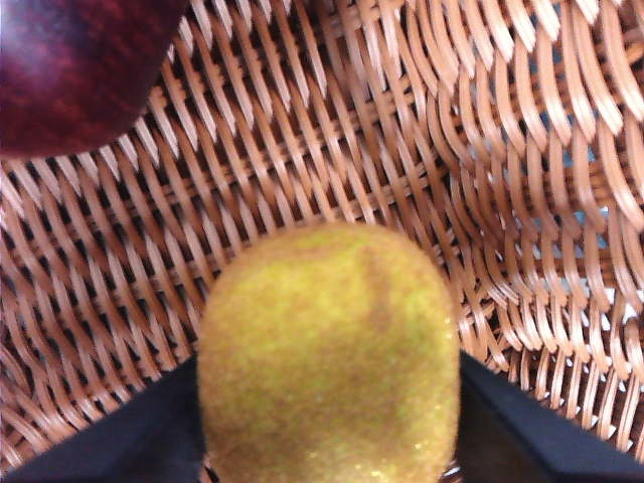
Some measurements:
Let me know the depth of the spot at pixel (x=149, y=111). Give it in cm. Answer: 11.8
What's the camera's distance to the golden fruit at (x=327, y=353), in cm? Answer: 7.8
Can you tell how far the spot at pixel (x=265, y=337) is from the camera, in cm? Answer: 7.9
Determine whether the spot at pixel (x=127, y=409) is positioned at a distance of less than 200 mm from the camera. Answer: yes
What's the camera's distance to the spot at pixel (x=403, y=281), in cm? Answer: 8.5
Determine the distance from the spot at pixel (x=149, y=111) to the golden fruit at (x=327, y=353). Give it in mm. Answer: 80
